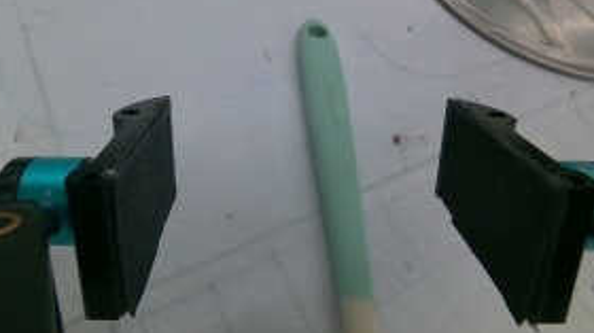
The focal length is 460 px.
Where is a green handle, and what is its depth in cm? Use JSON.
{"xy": [334, 141], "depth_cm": 15.5}
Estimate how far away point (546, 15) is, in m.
0.207
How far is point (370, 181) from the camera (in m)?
0.152
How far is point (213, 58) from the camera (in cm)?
17.3
